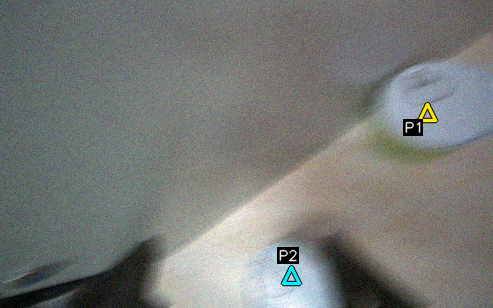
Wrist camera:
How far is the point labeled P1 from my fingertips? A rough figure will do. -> About 18 centimetres straight-line.
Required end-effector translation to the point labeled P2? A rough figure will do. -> The fingertips need to go 5 centimetres right, 8 centimetres down and 3 centimetres forward.
